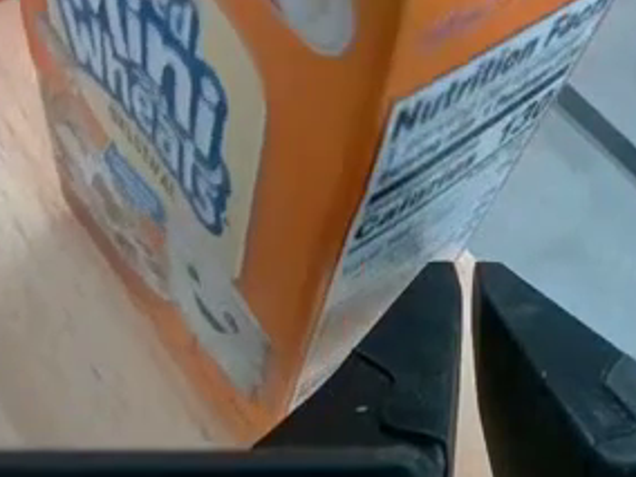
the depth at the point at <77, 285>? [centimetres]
15.9
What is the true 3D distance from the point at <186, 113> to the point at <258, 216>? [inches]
0.6
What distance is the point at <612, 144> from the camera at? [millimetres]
1455
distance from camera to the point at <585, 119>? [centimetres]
147.8
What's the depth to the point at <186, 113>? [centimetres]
8.3
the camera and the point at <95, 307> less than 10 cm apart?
no
